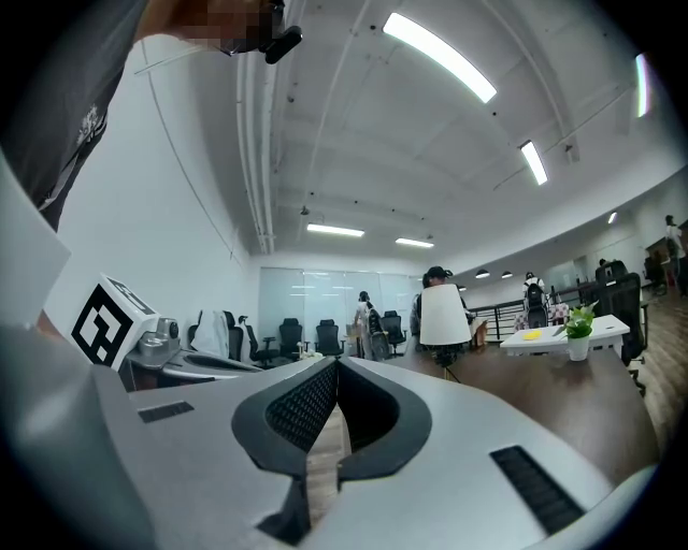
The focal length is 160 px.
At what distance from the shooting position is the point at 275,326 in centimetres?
333.0

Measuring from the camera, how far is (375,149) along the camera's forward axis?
7.503 ft

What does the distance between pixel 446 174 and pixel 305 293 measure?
13.187ft

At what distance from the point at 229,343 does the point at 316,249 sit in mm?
3125

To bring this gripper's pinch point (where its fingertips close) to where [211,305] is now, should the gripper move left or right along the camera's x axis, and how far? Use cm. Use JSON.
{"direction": "left", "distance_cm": 154.5}

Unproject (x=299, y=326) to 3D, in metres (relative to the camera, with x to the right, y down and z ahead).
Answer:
(-0.945, 1.122, 3.366)

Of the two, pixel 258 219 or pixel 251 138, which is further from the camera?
pixel 258 219

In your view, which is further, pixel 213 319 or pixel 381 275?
pixel 381 275

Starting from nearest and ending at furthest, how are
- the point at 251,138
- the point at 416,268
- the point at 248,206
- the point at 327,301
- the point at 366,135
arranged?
1. the point at 251,138
2. the point at 366,135
3. the point at 248,206
4. the point at 327,301
5. the point at 416,268

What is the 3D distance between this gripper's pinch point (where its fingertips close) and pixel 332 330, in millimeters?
3583

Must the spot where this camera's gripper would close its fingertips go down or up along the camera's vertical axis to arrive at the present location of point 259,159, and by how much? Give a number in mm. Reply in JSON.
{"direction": "up", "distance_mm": 1379}

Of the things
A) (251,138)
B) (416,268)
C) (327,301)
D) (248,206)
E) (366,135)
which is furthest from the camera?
(416,268)

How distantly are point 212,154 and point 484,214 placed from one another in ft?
19.48

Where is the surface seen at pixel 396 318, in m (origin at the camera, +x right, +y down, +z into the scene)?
(1.318, 1.100, 3.852)

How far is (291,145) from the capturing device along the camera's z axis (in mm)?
2122

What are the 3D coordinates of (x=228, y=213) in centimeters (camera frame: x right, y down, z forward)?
(-165.5, -88.5, 198.3)

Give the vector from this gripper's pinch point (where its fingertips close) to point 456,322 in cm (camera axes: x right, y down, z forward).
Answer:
(32.3, 8.2, 28.3)

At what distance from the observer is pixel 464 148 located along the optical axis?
201.4 centimetres

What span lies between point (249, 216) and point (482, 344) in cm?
606.5

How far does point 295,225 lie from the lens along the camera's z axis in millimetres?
4033

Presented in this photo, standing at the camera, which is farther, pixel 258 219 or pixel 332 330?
pixel 332 330

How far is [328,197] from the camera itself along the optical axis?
3.39 m

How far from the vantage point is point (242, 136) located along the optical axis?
3.691 ft

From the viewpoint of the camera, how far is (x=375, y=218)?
3930 mm

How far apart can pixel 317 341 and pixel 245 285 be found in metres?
2.00

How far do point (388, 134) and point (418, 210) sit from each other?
7.477 ft

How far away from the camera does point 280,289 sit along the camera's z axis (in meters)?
3.58
